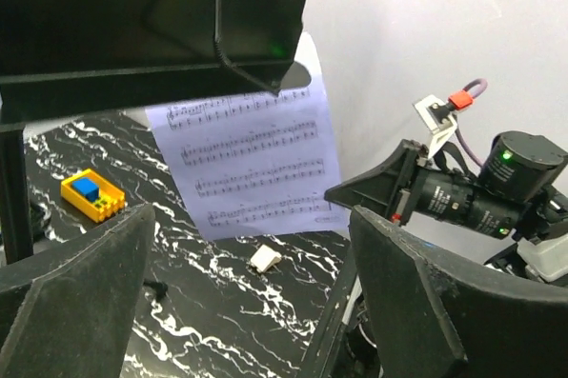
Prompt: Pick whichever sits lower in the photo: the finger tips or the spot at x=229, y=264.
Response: the spot at x=229, y=264

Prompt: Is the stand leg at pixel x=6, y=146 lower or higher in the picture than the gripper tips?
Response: higher

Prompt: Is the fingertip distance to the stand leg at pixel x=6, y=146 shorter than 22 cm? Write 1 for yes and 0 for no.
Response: 1

